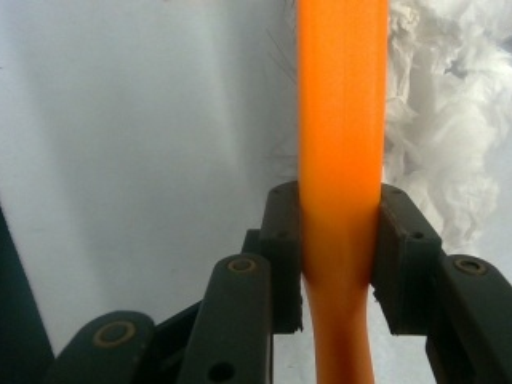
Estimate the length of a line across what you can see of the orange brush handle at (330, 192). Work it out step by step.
Real size ≈ 2.1 cm
Edge pixels: (300, 192), (380, 192)
Size in the image = 380 − 300 = 80 px
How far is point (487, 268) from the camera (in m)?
0.07
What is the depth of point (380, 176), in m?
0.09
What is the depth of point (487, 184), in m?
0.17
